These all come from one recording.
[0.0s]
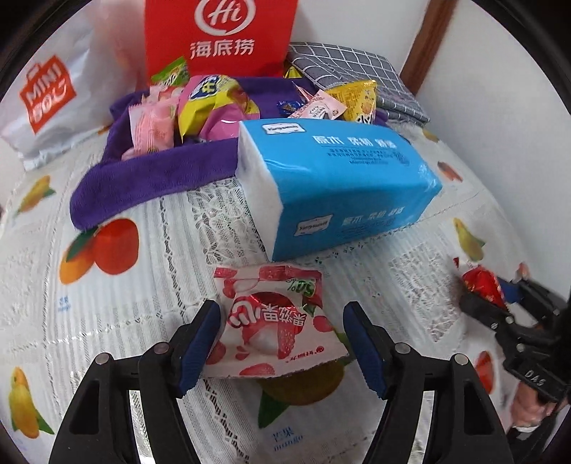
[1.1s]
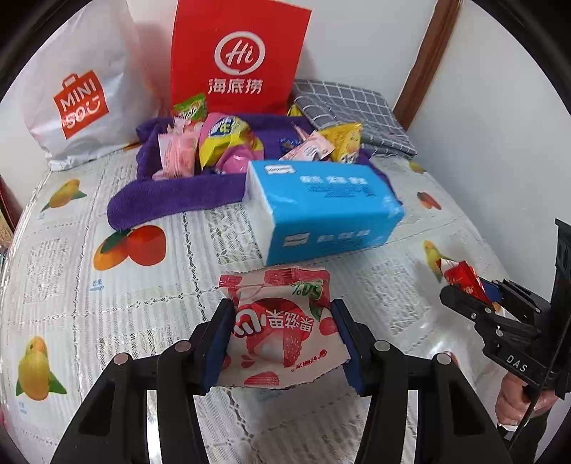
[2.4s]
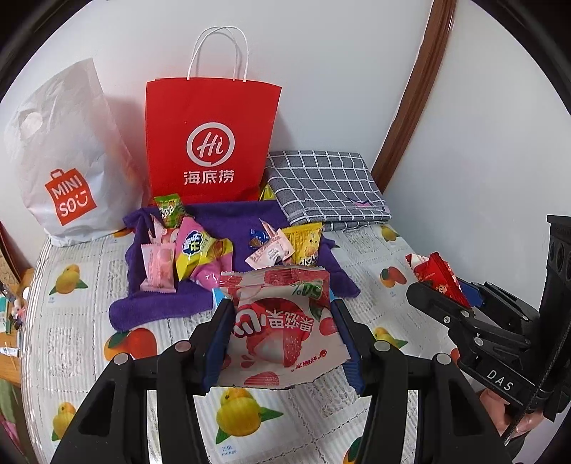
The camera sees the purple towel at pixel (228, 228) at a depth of 41.2 cm.
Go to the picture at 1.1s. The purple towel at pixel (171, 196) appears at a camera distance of 19.9 cm.
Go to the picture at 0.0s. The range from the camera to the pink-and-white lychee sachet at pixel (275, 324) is 10.1 cm.
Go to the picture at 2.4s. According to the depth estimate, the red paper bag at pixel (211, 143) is 33.0 cm from the camera.
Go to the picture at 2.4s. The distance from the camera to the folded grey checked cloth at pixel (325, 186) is 52.2 cm.
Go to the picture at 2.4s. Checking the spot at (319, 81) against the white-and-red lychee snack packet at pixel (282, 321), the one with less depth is the white-and-red lychee snack packet at pixel (282, 321).
